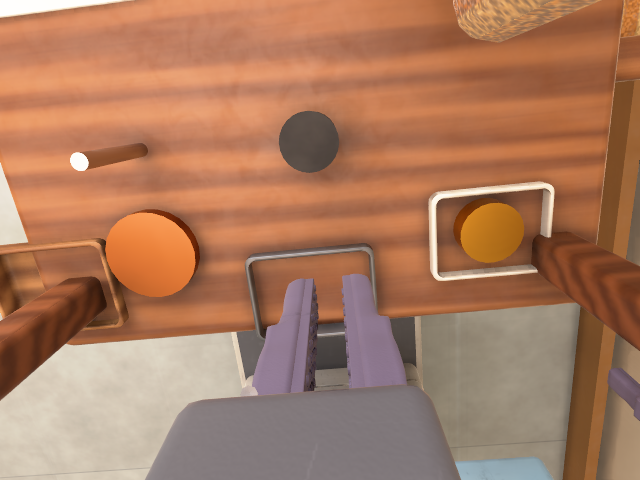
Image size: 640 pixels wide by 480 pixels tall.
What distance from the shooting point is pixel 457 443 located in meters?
1.53

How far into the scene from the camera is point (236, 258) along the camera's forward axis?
497 millimetres

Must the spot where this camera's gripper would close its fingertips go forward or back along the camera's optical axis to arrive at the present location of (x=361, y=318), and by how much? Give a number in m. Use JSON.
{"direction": "back", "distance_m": 0.041}

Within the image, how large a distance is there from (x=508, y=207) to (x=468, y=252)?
0.07m

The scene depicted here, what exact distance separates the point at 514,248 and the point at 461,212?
0.07 m

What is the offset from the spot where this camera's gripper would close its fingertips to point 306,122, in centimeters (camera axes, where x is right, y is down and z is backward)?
(-1.7, -13.0, -19.1)

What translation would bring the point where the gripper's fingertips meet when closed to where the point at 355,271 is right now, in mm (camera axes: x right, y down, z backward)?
(41, 17, -332)

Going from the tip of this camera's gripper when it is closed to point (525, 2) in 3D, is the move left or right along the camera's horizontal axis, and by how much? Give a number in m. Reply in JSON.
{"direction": "right", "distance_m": 0.112}

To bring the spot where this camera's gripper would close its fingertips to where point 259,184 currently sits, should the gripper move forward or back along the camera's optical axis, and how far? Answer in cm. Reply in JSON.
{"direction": "forward", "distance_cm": 30.0}

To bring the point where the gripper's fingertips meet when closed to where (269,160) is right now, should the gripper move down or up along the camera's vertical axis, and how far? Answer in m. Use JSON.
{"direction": "up", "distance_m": 0.116}

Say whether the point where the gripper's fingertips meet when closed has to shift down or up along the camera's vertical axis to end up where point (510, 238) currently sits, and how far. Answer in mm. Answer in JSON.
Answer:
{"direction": "up", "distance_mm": 25}

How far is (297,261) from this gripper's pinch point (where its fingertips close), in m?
0.33

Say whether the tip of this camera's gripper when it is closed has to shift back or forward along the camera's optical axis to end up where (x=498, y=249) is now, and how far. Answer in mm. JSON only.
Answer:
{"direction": "forward", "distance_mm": 289}

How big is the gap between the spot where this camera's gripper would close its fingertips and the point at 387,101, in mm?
329

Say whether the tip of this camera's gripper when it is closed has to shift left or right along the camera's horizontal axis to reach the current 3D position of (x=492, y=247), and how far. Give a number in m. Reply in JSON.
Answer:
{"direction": "right", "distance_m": 0.196}

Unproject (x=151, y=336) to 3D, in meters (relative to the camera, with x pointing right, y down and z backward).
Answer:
(-0.230, 0.132, -0.536)

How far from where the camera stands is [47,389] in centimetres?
149.8

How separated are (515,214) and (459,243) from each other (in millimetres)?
68

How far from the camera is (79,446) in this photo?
1.58 m

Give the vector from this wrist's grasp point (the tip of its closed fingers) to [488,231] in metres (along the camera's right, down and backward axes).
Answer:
(0.189, -0.033, -0.283)
